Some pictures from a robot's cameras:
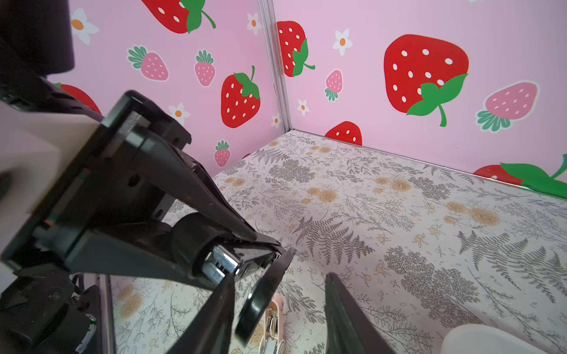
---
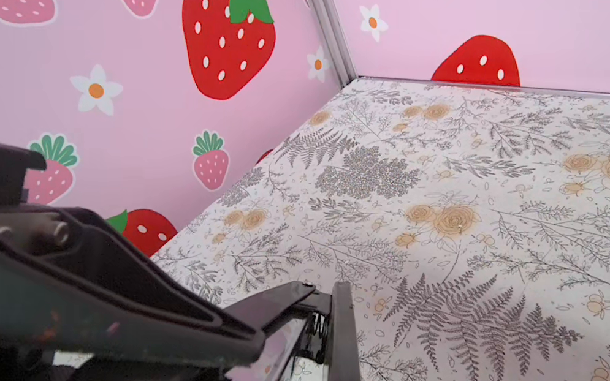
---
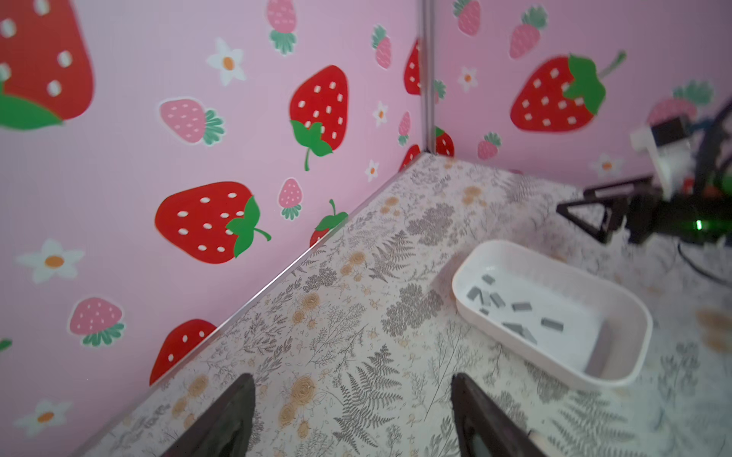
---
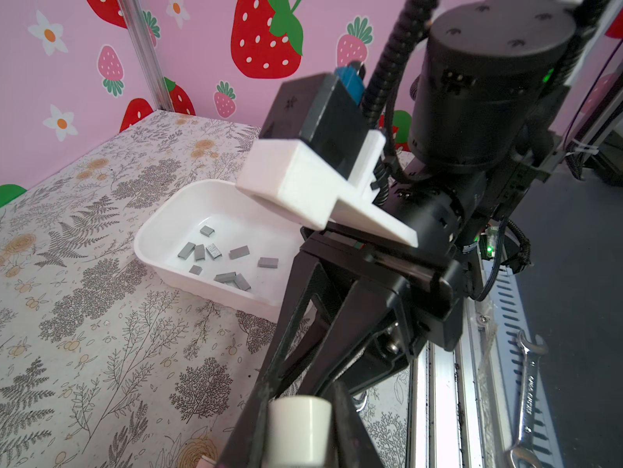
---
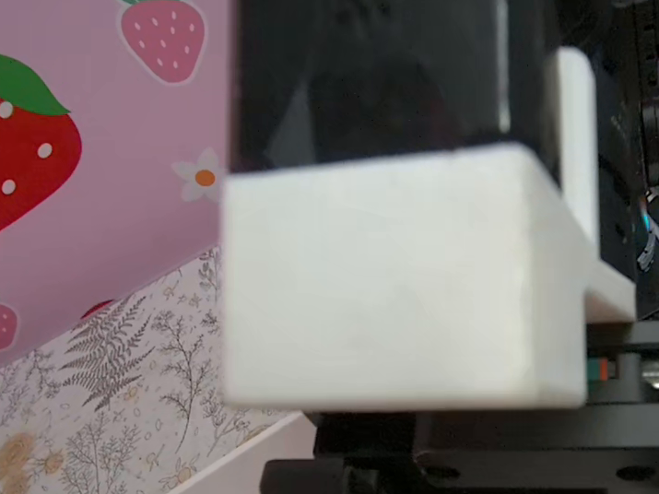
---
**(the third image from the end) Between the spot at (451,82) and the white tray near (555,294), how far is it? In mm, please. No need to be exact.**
612

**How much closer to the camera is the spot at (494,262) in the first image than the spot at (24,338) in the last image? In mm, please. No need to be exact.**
480

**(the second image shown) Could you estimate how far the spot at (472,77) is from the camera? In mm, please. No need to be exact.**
645

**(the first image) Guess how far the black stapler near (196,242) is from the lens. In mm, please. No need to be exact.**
106

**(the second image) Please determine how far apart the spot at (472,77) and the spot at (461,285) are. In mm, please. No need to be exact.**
391

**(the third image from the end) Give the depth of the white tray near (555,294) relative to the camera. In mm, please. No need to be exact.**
460

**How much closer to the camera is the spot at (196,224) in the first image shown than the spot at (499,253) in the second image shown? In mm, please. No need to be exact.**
268

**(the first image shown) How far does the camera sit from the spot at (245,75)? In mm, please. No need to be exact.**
728

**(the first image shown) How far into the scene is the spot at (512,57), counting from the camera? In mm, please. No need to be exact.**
361

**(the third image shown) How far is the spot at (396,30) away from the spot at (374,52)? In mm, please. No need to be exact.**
95

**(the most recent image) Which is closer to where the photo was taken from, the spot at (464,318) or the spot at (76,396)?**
spot at (464,318)

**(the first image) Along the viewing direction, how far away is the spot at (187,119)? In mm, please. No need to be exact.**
640

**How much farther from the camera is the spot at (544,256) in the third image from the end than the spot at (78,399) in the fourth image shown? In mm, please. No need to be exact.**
195

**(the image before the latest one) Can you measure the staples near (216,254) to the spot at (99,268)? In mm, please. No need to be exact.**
168

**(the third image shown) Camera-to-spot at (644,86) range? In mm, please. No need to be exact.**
500

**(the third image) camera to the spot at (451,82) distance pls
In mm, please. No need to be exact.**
758

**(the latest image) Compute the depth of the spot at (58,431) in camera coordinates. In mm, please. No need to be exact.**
606

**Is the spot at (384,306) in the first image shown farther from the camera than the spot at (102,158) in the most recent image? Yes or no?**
No.

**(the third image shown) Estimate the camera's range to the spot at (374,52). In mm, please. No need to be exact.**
645

